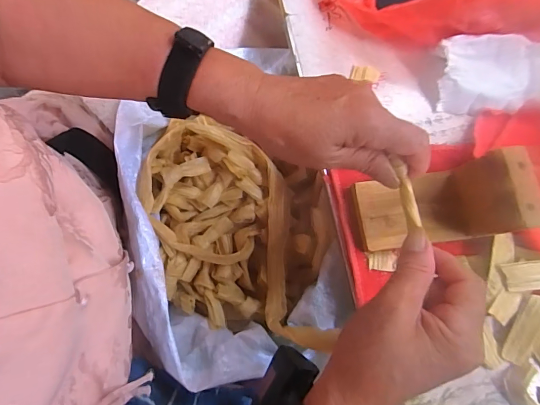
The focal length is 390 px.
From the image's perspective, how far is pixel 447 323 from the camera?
0.236m

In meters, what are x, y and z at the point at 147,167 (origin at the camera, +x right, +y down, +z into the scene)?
(-0.126, -0.036, 0.390)

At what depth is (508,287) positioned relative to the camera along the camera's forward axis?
333 millimetres

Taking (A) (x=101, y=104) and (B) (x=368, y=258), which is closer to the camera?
(B) (x=368, y=258)

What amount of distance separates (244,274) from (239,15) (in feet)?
0.961

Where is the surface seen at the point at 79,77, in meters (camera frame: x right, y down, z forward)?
(-0.136, -0.090, 0.268)

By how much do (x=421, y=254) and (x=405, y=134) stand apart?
79mm

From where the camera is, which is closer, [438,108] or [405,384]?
[405,384]

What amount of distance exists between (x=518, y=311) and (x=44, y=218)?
0.360 m

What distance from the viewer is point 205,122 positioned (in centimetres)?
41.8

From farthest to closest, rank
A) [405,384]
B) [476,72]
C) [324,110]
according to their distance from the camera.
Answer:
[476,72], [324,110], [405,384]

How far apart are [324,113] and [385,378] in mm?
164

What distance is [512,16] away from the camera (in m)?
0.358

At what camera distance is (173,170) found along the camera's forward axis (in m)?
0.415

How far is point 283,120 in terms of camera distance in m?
0.258

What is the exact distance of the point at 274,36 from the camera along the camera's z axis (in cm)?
46.5

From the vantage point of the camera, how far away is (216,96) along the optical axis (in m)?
0.263

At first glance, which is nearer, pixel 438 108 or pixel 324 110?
pixel 324 110

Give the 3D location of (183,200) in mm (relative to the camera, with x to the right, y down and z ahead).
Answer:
(-98, -2, 433)

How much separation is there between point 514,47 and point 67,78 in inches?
15.09

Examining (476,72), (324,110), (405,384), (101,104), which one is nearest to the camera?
(405,384)

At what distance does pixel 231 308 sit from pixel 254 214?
0.347ft

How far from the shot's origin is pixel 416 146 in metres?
0.265
